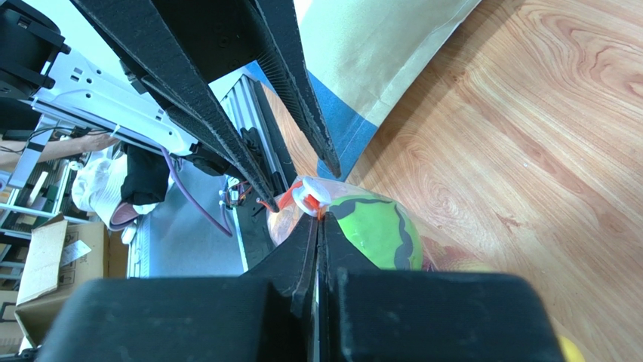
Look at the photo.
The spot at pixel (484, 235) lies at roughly 326 mm from the camera.
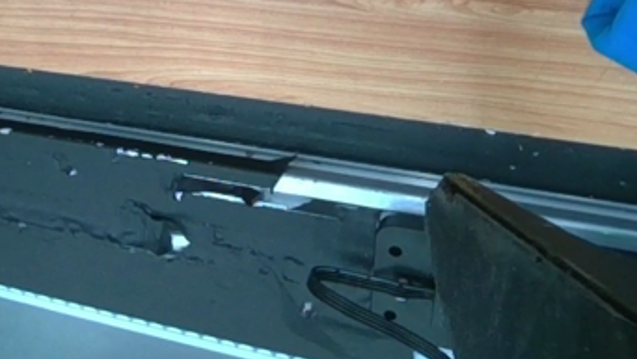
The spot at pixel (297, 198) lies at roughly 402 mm from the camera.
